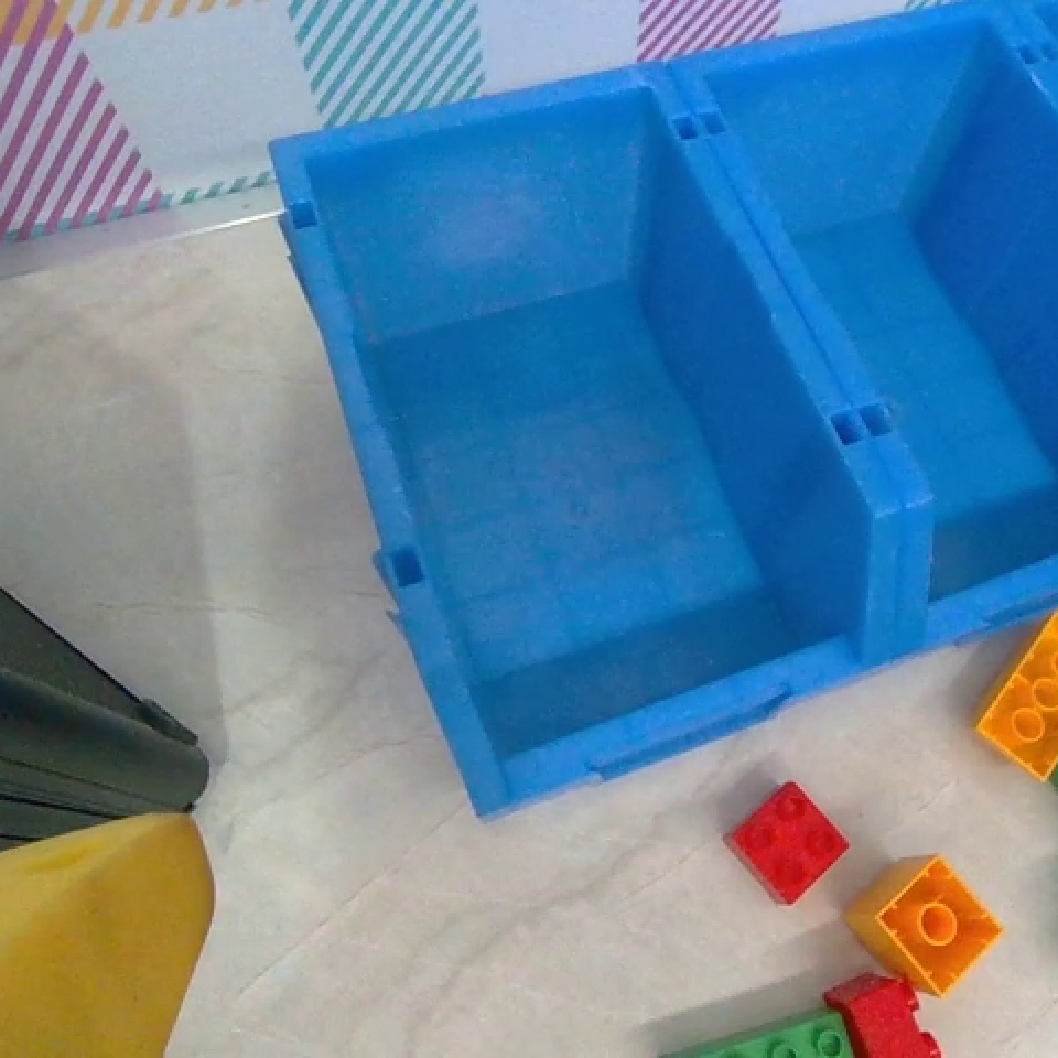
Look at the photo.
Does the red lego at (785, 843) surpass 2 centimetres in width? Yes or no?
Yes
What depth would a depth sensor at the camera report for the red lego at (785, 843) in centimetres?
31.5 centimetres
